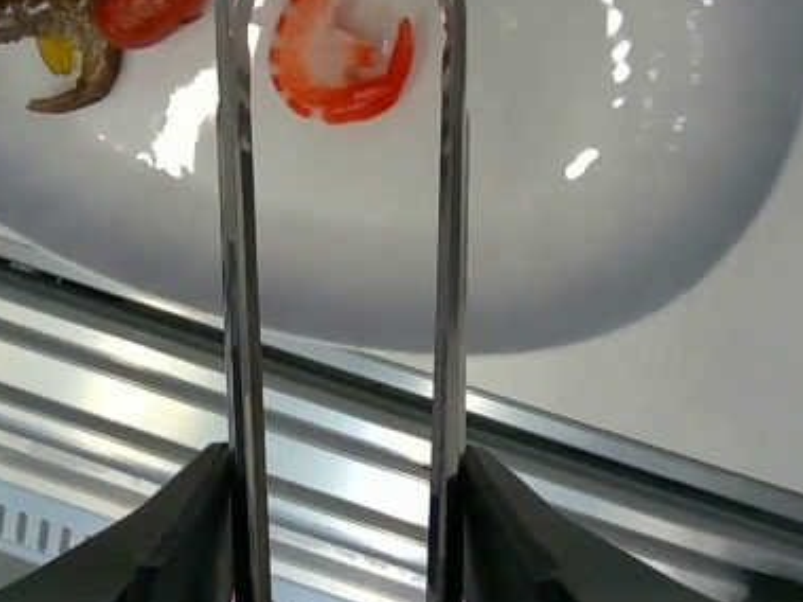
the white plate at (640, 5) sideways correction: 89 mm to the right.
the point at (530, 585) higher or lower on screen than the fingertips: Lower.
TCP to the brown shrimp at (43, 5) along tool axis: 184 mm.
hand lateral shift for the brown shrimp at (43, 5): 101 mm to the left.
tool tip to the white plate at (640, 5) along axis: 161 mm.
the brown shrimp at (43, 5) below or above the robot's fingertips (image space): Above.
